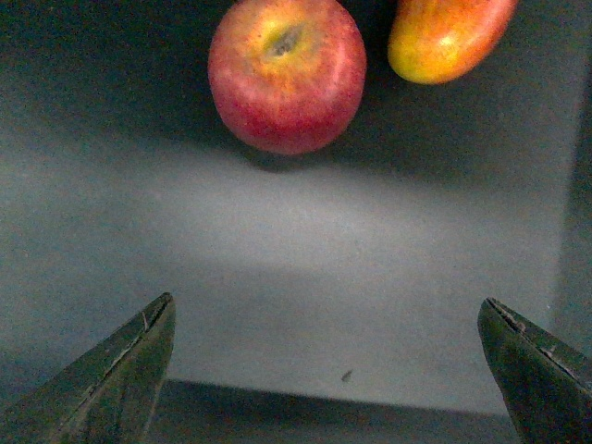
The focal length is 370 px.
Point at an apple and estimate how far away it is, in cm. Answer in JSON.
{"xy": [286, 70], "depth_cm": 15.6}
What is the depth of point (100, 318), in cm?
21.6
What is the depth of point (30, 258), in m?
0.212
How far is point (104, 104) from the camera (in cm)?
21.2
